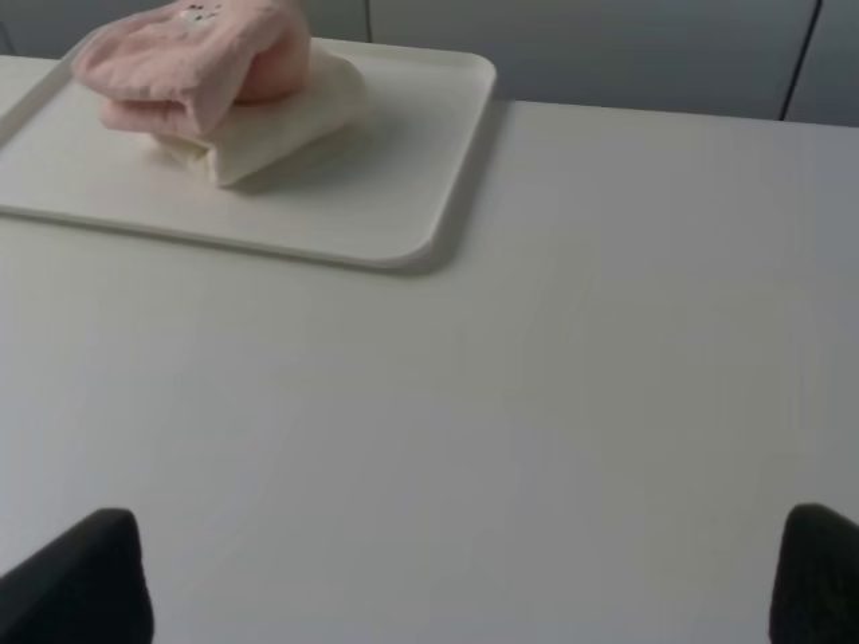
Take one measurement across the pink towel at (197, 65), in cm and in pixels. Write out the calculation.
Physical span: about 14.8 cm
Edge pixels: (103, 95), (307, 31)
Span in pixels = sqrt((307 - 103)^2 + (95 - 31)^2) = 214 px
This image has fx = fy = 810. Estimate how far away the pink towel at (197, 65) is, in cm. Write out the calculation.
Depth = focal length * physical span / span in pixels = 810 * 14.8 / 214 = 56.0 cm
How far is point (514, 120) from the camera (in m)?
0.630
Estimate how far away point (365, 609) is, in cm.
37.5
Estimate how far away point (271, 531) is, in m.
0.402
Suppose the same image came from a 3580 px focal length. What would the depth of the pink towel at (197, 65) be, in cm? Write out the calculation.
Depth = focal length * physical span / span in pixels = 3580 * 14.8 / 214 = 247.6 cm
